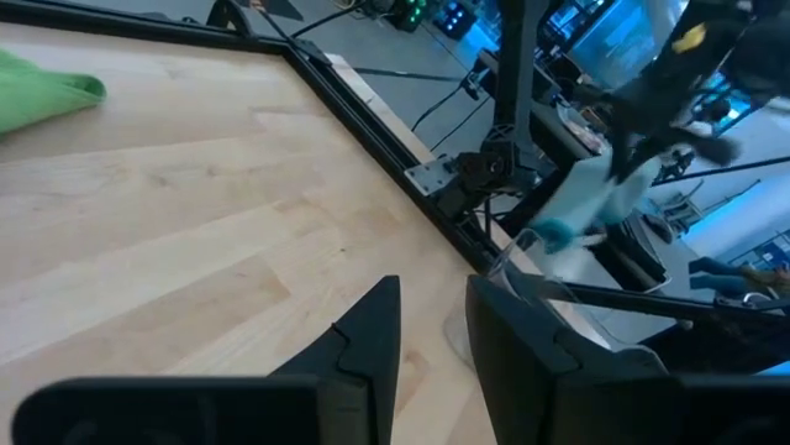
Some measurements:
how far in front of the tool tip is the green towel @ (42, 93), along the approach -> About 0.217 metres
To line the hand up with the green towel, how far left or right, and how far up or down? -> Left: 0.279 metres, up: 0.047 metres
